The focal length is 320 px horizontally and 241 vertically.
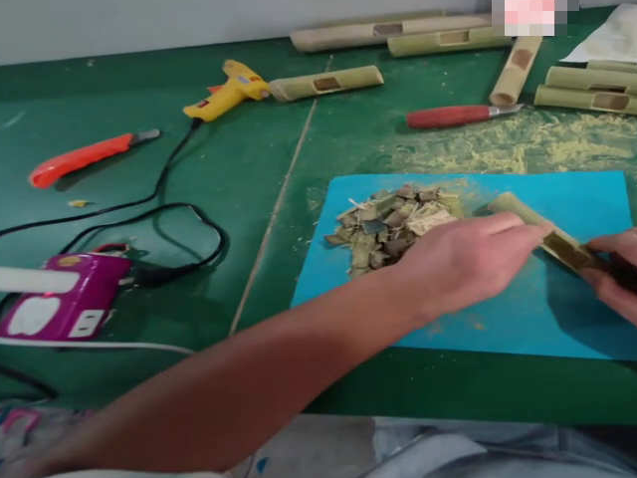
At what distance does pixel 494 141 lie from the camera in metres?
0.296

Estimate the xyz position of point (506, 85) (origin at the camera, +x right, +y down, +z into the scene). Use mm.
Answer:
(188, -223, 292)

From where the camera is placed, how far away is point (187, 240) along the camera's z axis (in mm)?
437

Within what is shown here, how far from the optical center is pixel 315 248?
0.349m

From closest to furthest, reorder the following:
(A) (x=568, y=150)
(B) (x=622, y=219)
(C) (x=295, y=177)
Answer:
(B) (x=622, y=219) < (A) (x=568, y=150) < (C) (x=295, y=177)

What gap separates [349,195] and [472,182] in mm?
129

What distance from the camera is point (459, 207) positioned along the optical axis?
0.934ft

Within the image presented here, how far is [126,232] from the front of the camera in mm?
484

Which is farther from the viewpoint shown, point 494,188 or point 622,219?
point 494,188

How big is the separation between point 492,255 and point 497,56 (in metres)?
0.374

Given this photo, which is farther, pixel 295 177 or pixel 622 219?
pixel 295 177

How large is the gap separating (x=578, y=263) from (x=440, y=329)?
0.430ft

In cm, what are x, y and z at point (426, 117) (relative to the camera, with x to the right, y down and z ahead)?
(10.1, -16.9, 32.0)

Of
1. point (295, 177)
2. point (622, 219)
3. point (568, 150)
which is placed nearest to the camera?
point (622, 219)

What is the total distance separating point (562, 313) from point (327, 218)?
9.80 inches

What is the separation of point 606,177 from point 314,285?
0.994 feet

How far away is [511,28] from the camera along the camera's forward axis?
333 mm

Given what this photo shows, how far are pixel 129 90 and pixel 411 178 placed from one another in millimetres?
497

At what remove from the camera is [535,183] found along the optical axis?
0.257 meters

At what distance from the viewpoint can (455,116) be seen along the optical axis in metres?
0.308

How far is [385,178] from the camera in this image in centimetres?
34.4

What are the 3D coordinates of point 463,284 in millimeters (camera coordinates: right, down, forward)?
(87, 42, 199)
